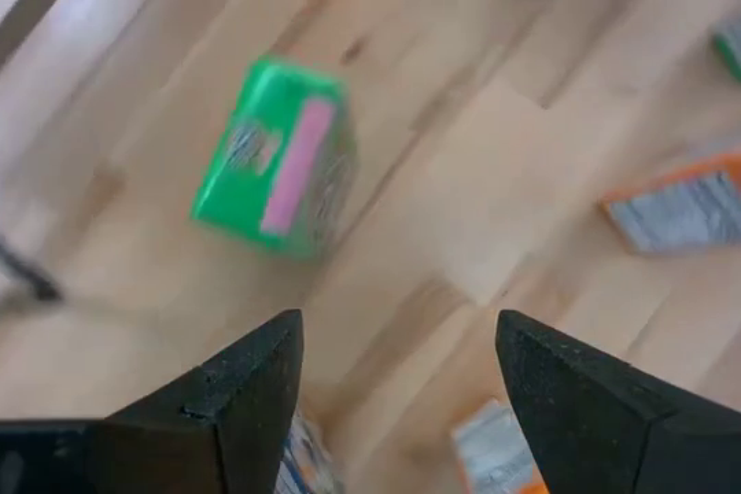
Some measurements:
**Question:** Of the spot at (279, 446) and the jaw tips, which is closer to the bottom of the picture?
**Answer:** the spot at (279, 446)

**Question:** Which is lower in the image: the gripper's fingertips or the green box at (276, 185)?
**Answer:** the gripper's fingertips

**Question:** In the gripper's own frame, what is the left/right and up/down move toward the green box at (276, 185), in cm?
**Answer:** 4.3 to the left / 2.0 up

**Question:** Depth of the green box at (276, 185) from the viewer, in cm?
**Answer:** 17.3

